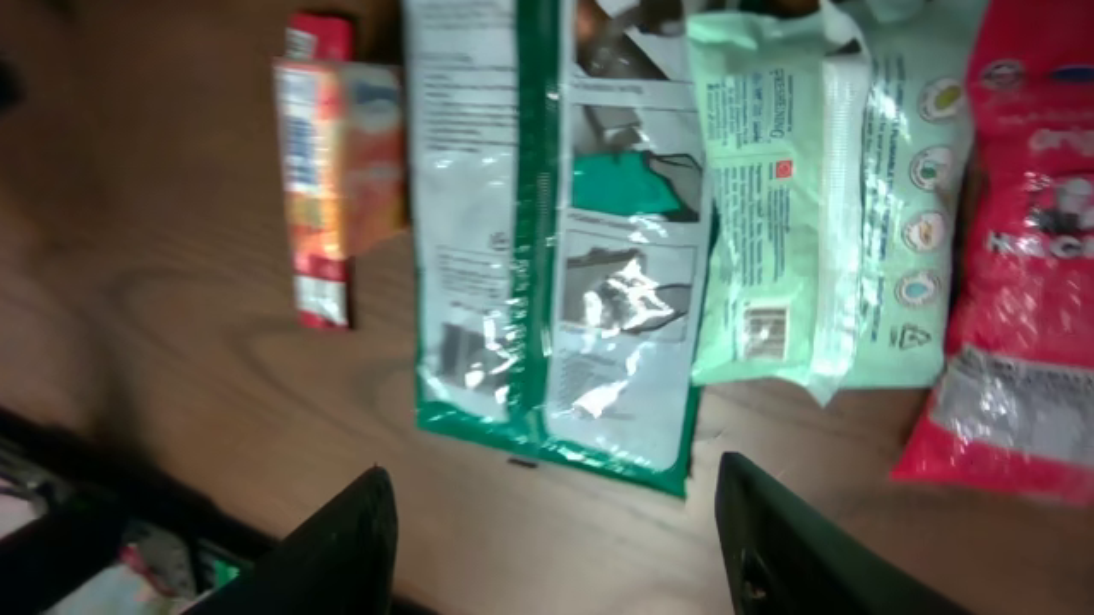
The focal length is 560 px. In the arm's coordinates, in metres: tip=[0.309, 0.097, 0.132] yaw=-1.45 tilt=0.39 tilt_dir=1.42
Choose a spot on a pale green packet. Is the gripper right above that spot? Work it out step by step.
Pale green packet: at (780, 310)
Spot straight below the gripper: (671, 295)
Gap right in the image: about 0.038 m
Gap up in the image: about 0.001 m
Image right, in the arm's axes = (cos(yaw), sin(yaw)) = (cos(-1.45), sin(-1.45)) = (0.121, -0.993)
Image up, in the arm's axes = (-sin(yaw), cos(yaw)) = (0.993, 0.121)
Move = gap right * image right + gap up * image up = 0.038 * (0.121, -0.993) + 0.001 * (0.993, 0.121) = (0.006, -0.038) m
Target = tip + move = (0.309, 0.097) + (0.006, -0.038) = (0.315, 0.059) m
Length of the move = sqrt(0.006^2 + (-0.038)^2) = 0.038 m
Lined up (within 0.02 m)? 0.038 >= 0.02, so no
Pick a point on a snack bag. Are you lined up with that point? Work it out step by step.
Snack bag: at (1004, 429)
Spot straight below the gripper: (671, 295)
Gap right in the image: about 0.106 m
Gap up in the image: about -0.026 m
Image right, in the arm's axes = (cos(yaw), sin(yaw)) = (cos(-1.45), sin(-1.45)) = (0.121, -0.993)
Image up, in the arm's axes = (-sin(yaw), cos(yaw)) = (0.993, 0.121)
Move = gap right * image right + gap up * image up = 0.106 * (0.121, -0.993) + (-0.026) * (0.993, 0.121) = (-0.013, -0.108) m
Target = tip + move = (0.309, 0.097) + (-0.013, -0.108) = (0.296, -0.011) m
Length of the move = sqrt((-0.013)^2 + (-0.108)^2) = 0.109 m
Lined up (within 0.02 m)? 0.109 >= 0.02, so no
